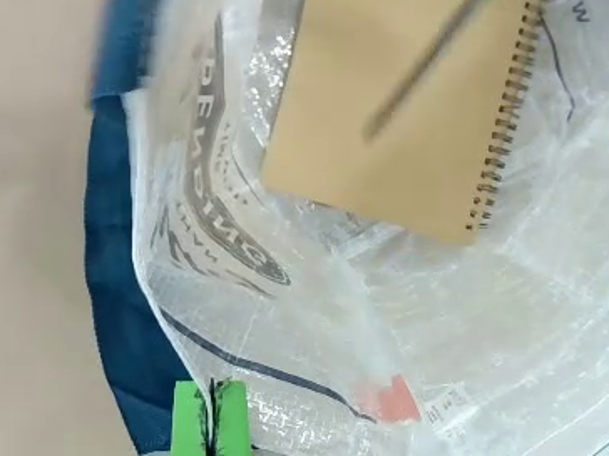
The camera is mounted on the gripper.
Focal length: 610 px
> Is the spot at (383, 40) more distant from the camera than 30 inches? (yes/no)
No.
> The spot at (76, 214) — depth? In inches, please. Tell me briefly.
I'd say 14.9 inches.
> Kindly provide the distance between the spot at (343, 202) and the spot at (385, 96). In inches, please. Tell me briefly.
2.8 inches
